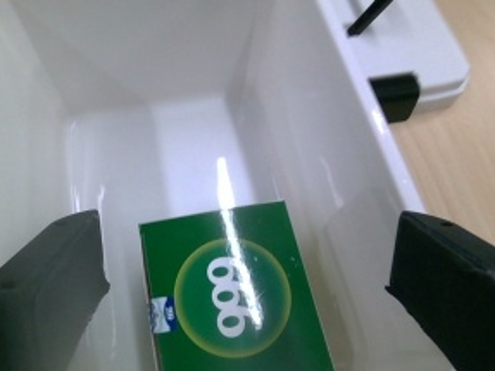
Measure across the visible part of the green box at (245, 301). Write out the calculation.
True size ≈ 7.4 cm
Endpoints: (151, 320), (310, 288)
Size in pixels = √((310 - 151)² + (320 - 288)²) = 162 px
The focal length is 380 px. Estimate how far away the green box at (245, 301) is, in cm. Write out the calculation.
Depth = focal length · true size / size in pixels = 380 · 7.4 / 162 = 17.4 cm
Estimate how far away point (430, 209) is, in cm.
28.3
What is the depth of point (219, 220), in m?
0.18
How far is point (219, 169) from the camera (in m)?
0.28
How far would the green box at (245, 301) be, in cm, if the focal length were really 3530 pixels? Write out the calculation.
Depth = focal length · true size / size in pixels = 3530 · 7.4 / 162 = 161.2 cm
